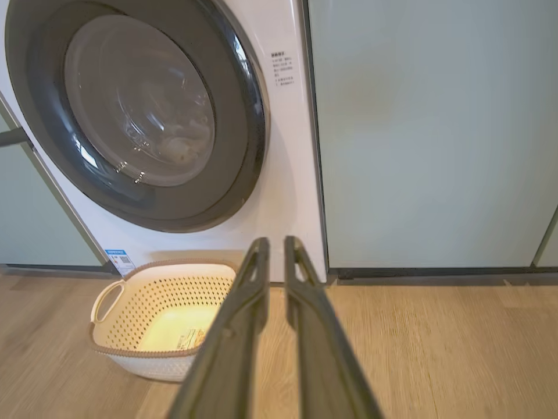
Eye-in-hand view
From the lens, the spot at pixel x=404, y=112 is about 44.8 cm away.
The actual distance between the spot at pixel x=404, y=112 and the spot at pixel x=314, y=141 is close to 15.3 cm.
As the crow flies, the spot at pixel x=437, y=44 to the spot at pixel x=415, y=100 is 7.9 cm.
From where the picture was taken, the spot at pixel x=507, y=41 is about 37.4 cm away.
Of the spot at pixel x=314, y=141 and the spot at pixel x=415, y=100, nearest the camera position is the spot at pixel x=415, y=100.
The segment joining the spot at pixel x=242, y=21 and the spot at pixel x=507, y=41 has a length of 37.3 cm.
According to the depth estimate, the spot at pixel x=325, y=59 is 42.2 cm from the camera.
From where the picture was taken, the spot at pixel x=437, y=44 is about 38.9 cm away.
